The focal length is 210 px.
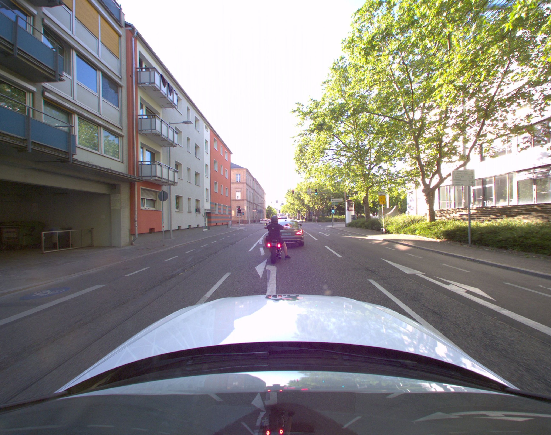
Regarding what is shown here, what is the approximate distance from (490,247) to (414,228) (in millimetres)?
5197

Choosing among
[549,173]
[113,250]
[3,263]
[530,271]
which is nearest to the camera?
[530,271]

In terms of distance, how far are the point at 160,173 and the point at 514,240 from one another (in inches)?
681

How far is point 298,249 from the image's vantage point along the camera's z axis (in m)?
9.70

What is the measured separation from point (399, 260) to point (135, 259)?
1042 cm

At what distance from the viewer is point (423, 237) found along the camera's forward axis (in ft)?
42.2

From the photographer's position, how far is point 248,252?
9.26 metres

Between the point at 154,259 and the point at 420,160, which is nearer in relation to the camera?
the point at 154,259

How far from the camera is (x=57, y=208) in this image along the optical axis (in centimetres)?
1133

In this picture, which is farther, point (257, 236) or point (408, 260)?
point (257, 236)

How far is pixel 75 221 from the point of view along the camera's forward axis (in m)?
11.4

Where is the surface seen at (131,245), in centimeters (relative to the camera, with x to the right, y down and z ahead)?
(-843, 161, 1178)

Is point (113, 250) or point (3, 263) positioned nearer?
point (3, 263)

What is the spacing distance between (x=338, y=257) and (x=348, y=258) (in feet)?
1.12

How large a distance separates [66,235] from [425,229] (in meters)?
20.4

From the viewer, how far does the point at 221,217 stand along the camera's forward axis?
28.5m

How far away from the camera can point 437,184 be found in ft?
43.3

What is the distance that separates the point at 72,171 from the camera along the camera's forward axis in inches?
338

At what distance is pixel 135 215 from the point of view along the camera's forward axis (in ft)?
38.6

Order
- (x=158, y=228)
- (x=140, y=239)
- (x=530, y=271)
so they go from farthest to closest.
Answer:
(x=158, y=228) > (x=140, y=239) > (x=530, y=271)

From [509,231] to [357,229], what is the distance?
14735 mm

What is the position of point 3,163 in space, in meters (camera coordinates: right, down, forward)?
(-8.79, -1.68, 6.56)

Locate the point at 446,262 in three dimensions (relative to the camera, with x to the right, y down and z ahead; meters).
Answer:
(5.62, 1.53, 6.95)
